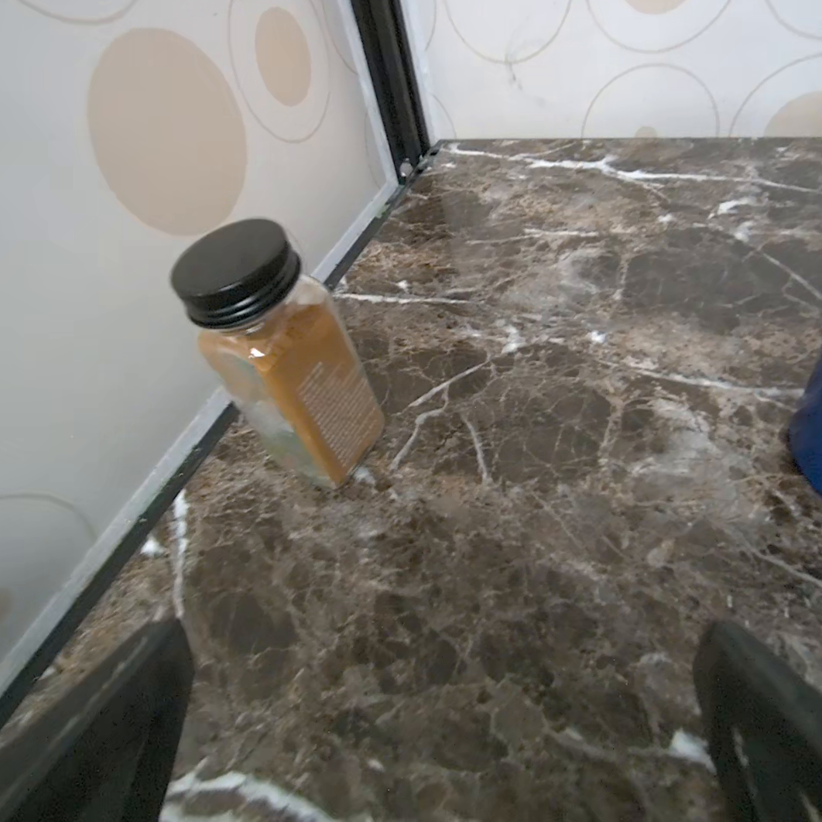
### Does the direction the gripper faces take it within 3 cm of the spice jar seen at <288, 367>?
No

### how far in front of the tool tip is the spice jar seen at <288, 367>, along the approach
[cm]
10.7 cm ahead.

